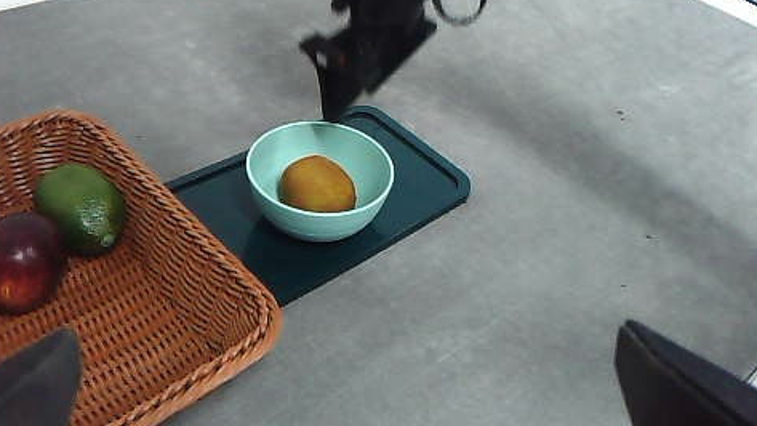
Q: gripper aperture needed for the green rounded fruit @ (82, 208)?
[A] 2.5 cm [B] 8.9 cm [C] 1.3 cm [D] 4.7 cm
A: D
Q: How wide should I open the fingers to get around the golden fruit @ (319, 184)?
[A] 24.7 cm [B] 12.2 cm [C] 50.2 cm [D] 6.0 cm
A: D
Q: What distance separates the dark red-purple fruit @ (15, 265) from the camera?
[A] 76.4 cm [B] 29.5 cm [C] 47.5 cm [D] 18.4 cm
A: C
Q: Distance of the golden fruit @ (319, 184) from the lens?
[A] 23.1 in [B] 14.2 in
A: A
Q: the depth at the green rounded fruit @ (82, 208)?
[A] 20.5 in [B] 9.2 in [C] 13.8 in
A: A
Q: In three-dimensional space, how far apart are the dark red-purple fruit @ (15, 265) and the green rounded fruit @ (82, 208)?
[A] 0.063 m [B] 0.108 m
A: A
